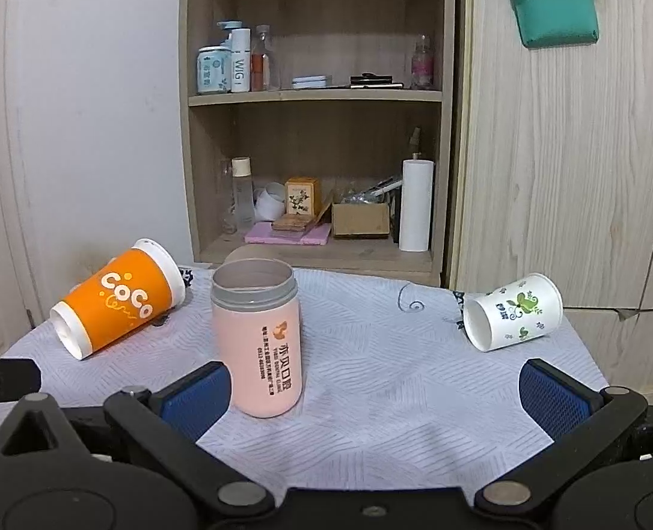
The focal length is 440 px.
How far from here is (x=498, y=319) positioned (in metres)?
0.39

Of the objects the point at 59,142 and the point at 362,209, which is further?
the point at 59,142

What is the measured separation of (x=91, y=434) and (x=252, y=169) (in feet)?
3.41

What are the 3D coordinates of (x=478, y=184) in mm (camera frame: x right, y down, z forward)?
(243, -130, 687)

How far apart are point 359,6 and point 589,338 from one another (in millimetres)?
872

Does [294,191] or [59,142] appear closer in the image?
[294,191]

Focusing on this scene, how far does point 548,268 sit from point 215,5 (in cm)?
84.3

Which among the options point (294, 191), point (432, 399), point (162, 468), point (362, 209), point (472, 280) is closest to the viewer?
point (162, 468)

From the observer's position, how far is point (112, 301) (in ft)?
1.34

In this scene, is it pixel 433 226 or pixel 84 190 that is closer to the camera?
pixel 433 226

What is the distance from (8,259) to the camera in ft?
4.10

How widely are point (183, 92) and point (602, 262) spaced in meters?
0.83

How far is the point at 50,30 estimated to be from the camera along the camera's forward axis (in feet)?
3.54

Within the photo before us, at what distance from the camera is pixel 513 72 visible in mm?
608

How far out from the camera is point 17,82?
1.15m

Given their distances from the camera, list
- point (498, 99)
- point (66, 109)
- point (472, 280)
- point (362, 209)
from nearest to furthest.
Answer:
point (498, 99)
point (472, 280)
point (362, 209)
point (66, 109)

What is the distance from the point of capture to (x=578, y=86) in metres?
0.59

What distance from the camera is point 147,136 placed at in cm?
118.3

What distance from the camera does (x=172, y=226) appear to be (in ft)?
4.19

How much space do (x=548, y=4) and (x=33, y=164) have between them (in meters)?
1.51

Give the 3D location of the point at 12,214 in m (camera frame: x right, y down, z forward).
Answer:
(-1.080, -0.169, 1.252)

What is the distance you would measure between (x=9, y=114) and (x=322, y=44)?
1.08 m

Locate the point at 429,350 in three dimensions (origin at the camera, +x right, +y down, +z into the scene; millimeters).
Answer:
(97, 82, 416)
